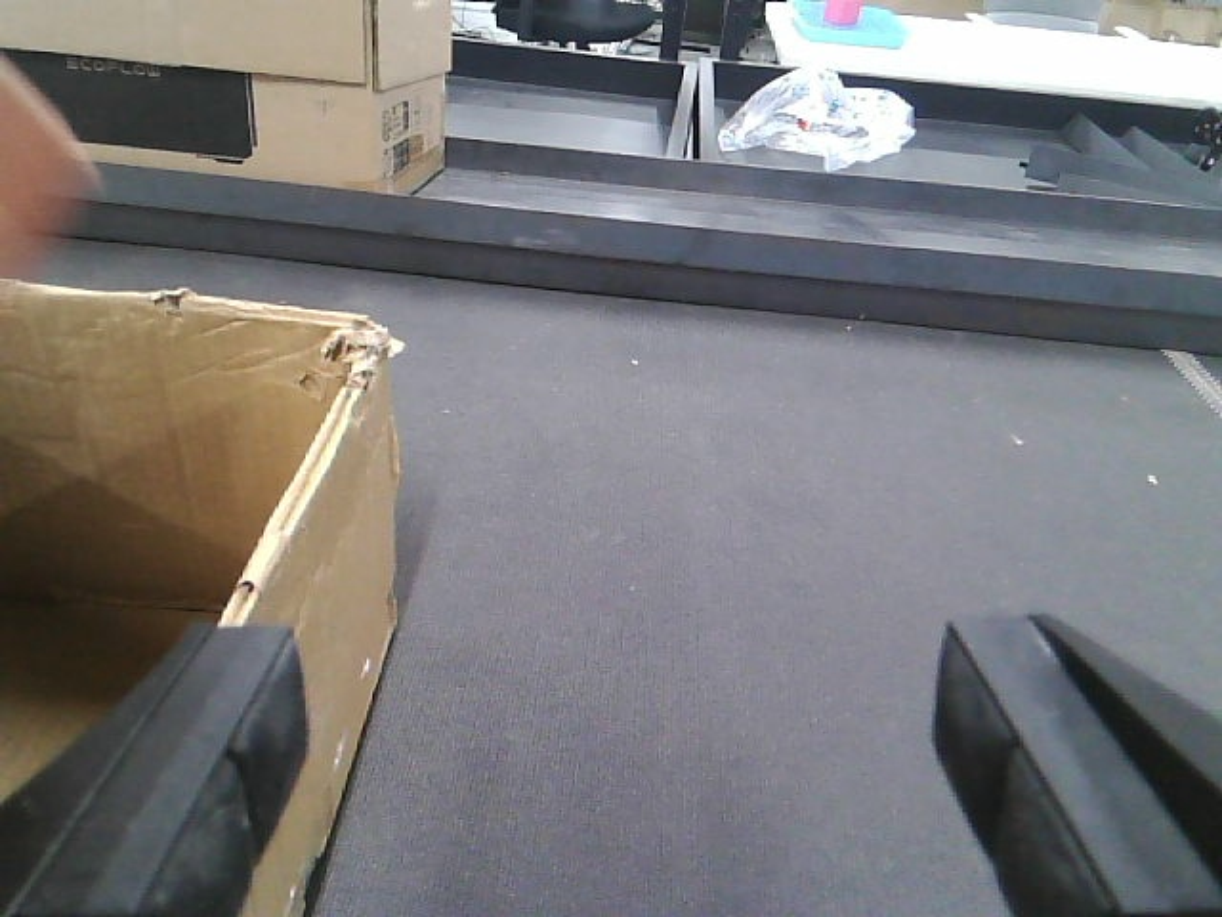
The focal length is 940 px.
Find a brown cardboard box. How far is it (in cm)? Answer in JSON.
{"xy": [201, 447], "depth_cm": 45.8}
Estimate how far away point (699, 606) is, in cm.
55.9
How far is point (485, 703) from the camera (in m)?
0.489
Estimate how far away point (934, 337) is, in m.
0.866
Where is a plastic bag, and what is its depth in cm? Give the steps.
Location: (804, 113)
Opposite edges: (744, 105), (911, 136)
Apparent size = √((911 − 744)² + (136 − 105)²) = 170 px
Actual size ≈ 28.3 cm
Depth = focal length × actual size ÷ apparent size = 940 × 28.3 ÷ 170 = 156.5 cm
